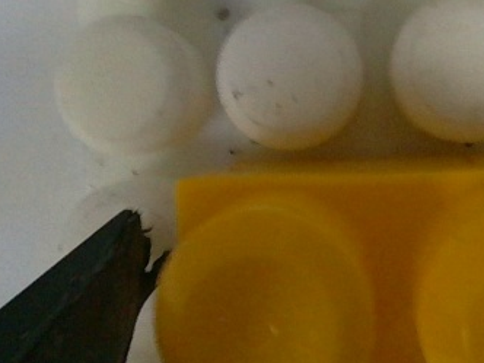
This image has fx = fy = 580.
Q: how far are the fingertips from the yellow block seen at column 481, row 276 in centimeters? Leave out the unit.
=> 4.0
